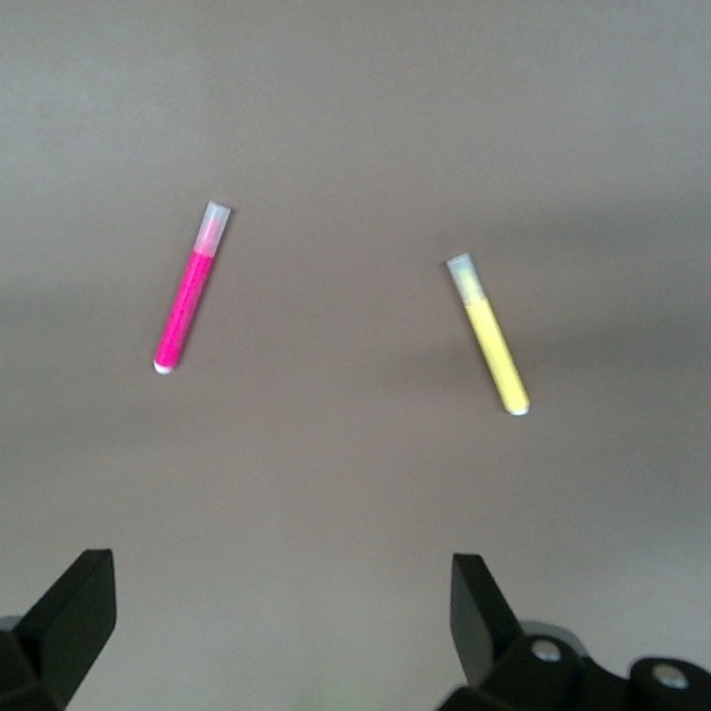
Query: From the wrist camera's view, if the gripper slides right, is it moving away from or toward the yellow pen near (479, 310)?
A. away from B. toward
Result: B
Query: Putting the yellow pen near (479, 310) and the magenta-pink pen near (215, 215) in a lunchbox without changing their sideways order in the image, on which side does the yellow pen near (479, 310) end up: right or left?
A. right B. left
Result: A
